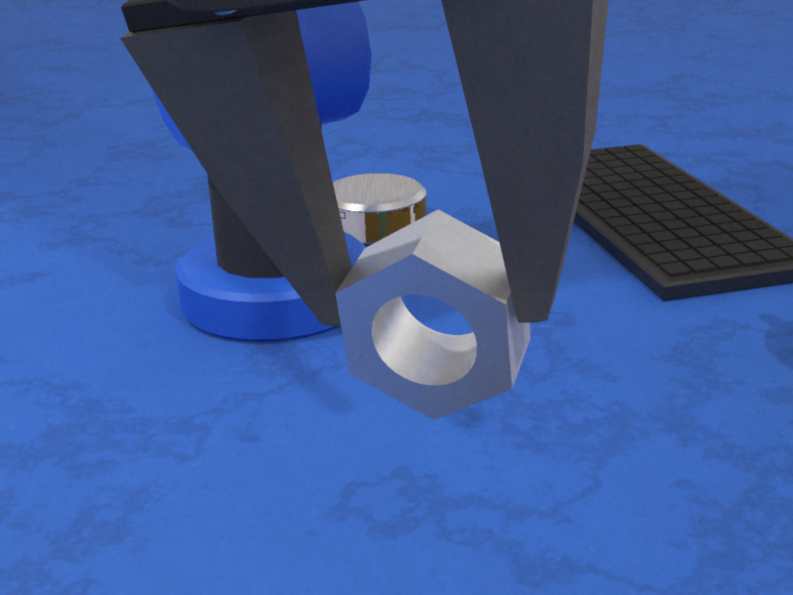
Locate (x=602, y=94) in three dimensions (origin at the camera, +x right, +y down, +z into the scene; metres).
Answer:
(0.239, -0.235, 1.254)

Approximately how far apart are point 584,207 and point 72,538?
1.665 feet

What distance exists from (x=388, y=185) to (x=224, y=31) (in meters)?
0.672

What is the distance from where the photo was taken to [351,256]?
0.748 meters

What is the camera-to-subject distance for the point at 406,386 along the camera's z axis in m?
0.247

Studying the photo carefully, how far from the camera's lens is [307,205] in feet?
0.762

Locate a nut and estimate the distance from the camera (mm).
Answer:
(420, 351), 254 mm

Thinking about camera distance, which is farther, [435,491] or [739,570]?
[435,491]

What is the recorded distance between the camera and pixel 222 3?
7.44 inches

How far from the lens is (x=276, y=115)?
0.721 feet

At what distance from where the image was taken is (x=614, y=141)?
1.088 metres

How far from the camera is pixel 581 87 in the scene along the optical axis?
0.644 ft

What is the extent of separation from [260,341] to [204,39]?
20.00 inches

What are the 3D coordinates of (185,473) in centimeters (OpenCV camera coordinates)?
(-11.2, 9.4, 57.5)

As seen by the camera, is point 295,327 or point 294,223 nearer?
point 294,223

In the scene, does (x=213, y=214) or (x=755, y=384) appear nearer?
(x=755, y=384)

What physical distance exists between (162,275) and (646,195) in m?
0.400

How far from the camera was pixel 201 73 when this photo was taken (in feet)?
0.713
